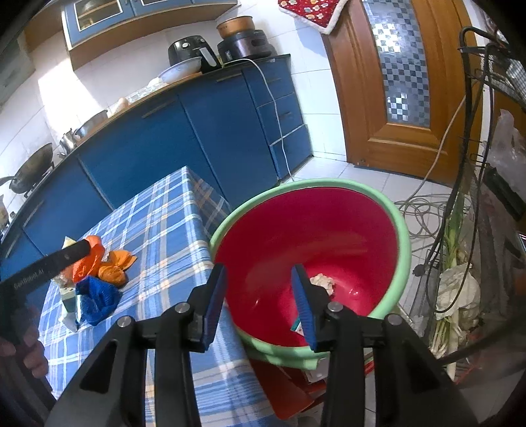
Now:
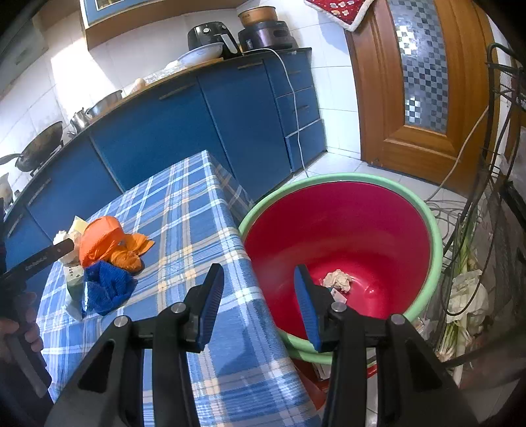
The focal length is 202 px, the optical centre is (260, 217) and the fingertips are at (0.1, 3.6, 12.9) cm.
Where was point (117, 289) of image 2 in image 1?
[104, 301]
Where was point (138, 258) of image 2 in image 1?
[123, 272]
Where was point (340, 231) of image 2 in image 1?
[316, 236]
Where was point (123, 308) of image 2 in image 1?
[110, 318]
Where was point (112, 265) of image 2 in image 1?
[99, 280]
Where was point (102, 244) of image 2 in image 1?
[88, 261]
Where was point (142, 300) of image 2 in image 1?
[126, 310]
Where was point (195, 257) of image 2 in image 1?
[169, 269]
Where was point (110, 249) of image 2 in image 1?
[95, 265]
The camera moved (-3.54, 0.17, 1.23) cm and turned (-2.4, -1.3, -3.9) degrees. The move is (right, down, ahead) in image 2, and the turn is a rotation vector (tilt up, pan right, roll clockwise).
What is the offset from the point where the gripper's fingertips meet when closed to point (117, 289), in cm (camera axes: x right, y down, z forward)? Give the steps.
Match in image 1: (104, 301)
Lens distortion: too large to triangulate
Depth by eye ≈ 18.3 cm
Right of the camera ≈ -16.8 cm
Down from the camera ≈ 8.5 cm
From the fingertips = (right, down, depth) − fingertips = (-16.8, 8.5, 18.3) − (0.1, 3.6, 12.9) = (-16.9, 4.9, 5.4) cm
Would the fingertips close on that exact spot? no
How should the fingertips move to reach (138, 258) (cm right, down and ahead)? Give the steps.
Match in image 1: (123, 272)
Lens distortion: too large to triangulate
Depth by eye ≈ 22.5 cm
Right of the camera ≈ -15.9 cm
Down from the camera ≈ 5.3 cm
From the fingertips = (right, down, depth) − fingertips = (-15.9, 5.3, 22.5) − (0.1, 3.6, 12.9) = (-16.0, 1.7, 9.6) cm
Would the fingertips close on that exact spot? no
